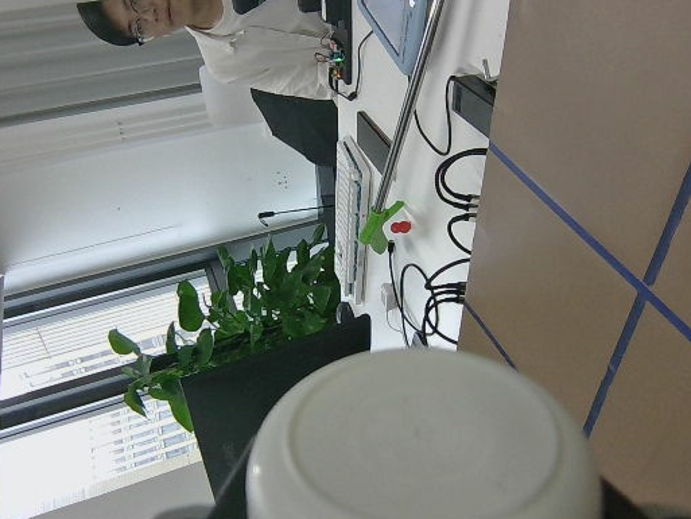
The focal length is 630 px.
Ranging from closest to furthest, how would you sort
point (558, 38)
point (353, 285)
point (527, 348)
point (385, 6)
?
point (558, 38)
point (527, 348)
point (385, 6)
point (353, 285)

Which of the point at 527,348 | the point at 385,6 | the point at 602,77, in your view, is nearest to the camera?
the point at 602,77

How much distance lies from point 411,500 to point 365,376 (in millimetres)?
31

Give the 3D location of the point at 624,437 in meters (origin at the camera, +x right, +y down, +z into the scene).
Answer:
(0.256, 0.163, 0.575)

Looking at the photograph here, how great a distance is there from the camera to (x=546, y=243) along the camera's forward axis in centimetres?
61.2

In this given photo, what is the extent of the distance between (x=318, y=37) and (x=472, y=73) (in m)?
0.757

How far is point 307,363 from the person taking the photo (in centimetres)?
103.8

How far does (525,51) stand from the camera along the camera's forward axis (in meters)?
0.559

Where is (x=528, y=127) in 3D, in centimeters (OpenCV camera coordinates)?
(17.4, -12.5, 58.6)

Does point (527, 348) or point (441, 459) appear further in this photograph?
point (527, 348)

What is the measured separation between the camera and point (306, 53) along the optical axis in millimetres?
1467

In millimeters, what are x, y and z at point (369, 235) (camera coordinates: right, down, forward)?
(43, -43, 1097)

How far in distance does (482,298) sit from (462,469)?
26.68 inches

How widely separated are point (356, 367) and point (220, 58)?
143.6cm

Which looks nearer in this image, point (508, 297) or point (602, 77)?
point (602, 77)

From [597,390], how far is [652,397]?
7.6cm

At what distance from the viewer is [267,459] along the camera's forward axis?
0.115 m

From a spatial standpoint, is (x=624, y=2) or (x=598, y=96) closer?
(x=624, y=2)

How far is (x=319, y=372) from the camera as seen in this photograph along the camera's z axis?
134mm

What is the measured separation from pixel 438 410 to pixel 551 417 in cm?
2.1

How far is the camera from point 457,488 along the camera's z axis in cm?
10.6

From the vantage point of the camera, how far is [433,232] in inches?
40.99

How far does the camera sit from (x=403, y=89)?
3.267 feet
